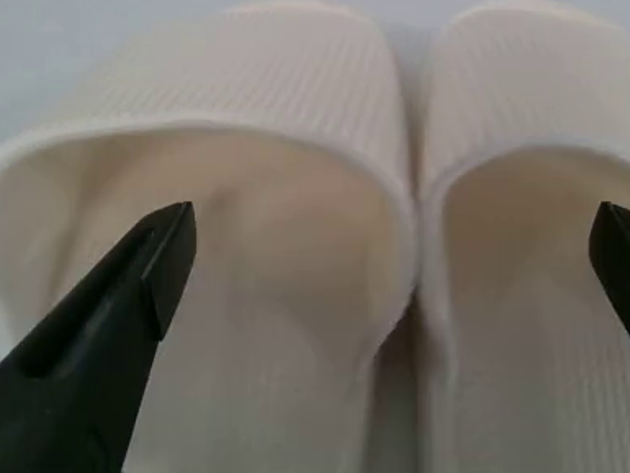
1. Where along the depth axis is the point at (264, 293), counting from the camera, in m?
roughly 0.202 m
2. In the actual world, the point at (236, 297) is how far from the point at (370, 323), in m?
roughly 0.050 m
3. Need depth of the point at (236, 336) from the camera. (in m)
roughly 0.192 m
4. What distance separates the point at (370, 323) from the camera, in m?
roughly 0.192 m
5. what is distance between the point at (236, 336) and the point at (488, 231)
(in m)
roughly 0.102 m
6. From this vantage point, how far off is the point at (257, 467), in m?
roughly 0.167 m
